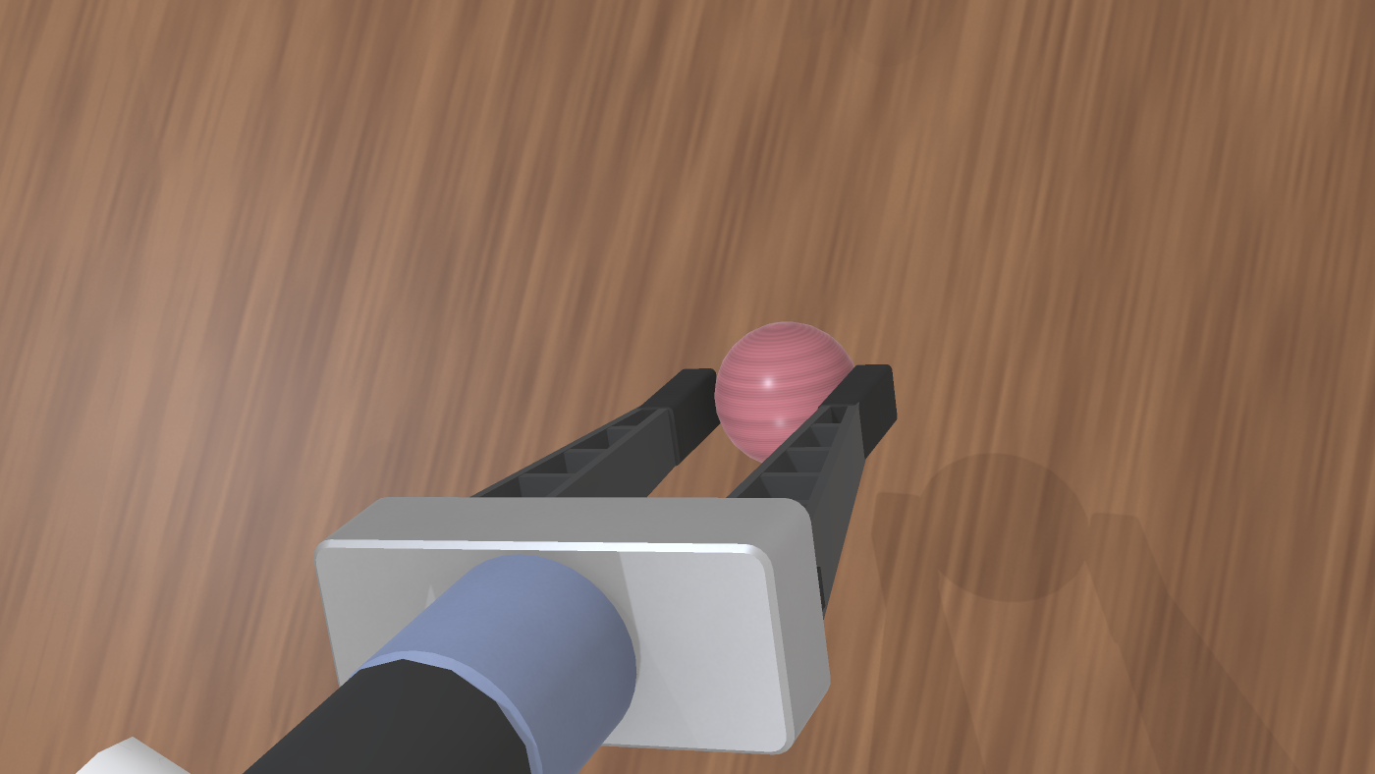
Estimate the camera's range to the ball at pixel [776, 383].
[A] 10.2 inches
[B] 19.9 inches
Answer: B
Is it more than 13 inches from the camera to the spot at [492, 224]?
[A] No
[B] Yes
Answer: B
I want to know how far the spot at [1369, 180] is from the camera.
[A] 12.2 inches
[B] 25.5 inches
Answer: B
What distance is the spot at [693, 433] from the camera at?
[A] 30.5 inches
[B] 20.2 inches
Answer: B
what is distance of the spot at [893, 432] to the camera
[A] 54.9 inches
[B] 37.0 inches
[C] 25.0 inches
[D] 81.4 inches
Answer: C
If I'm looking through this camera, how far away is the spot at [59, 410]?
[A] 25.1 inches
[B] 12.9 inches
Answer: A
